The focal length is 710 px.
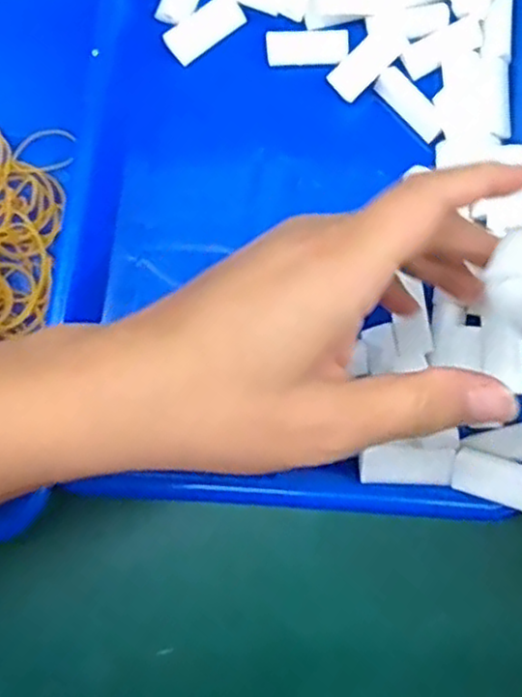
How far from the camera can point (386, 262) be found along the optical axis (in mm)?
237

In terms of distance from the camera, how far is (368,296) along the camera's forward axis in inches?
9.36

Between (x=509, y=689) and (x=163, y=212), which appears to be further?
(x=163, y=212)

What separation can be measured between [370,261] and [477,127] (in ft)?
0.581

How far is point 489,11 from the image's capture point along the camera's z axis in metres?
0.370

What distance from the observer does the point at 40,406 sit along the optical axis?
0.253 meters

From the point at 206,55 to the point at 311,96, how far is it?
0.064 m

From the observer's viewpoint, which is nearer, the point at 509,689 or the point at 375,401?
the point at 375,401

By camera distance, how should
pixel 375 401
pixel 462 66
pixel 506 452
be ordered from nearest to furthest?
pixel 375 401 < pixel 506 452 < pixel 462 66

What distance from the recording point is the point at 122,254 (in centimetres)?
38.9

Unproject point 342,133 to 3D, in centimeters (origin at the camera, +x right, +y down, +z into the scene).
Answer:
(4.7, -12.5, 39.9)

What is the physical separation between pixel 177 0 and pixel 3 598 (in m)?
0.329

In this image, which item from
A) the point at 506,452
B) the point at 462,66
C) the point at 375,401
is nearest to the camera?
the point at 375,401

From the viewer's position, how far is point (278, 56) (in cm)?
38.6

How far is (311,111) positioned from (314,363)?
211 mm

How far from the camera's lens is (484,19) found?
0.372 m

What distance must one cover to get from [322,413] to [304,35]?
24.4 cm

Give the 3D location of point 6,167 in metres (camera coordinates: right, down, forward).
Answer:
(-0.139, -0.102, 0.406)

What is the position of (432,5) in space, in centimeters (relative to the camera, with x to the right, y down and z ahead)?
(9.7, -19.5, 37.5)

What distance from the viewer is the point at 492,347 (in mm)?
340

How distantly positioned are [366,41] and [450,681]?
13.05 inches

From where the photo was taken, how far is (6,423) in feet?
0.835

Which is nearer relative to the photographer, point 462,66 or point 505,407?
point 505,407
